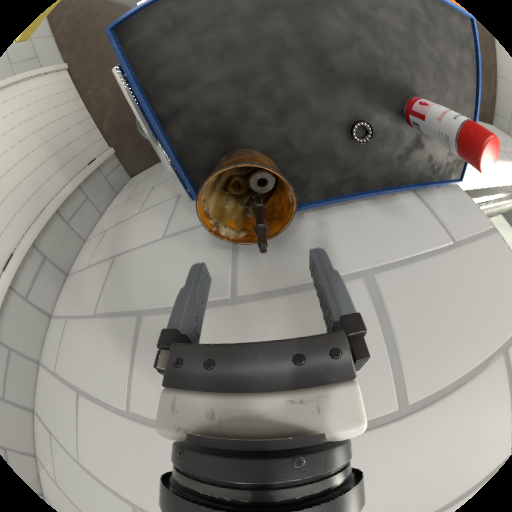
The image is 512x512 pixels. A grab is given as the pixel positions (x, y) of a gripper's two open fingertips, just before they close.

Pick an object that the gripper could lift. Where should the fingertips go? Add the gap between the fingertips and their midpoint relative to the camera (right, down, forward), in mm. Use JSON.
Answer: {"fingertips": [[352, 145], [368, 116]], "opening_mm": 63, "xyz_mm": [176, -211, 250]}

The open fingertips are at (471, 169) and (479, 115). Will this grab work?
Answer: Yes

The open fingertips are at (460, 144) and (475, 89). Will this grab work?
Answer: No

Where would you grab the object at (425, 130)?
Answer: [[465, 168], [482, 119]]

